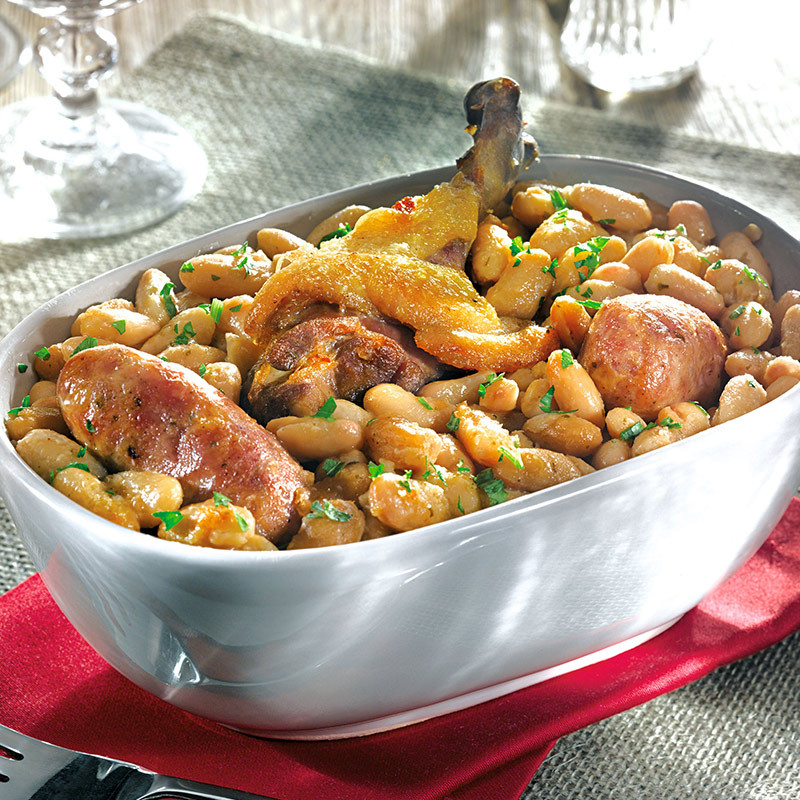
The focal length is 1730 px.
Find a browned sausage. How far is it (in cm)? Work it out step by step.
Pixel: (179, 433)
Endpoints: (65, 367), (293, 499)
Size in pixels = √((293 - 65)² + (499 - 367)²) = 263 px
True size ≈ 8.0 cm
Distance = focal length × true size / size in pixels = 1730 × 8.0 / 263 = 52.6 cm
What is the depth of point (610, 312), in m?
0.56
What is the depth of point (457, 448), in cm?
53.7
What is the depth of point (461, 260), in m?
0.60
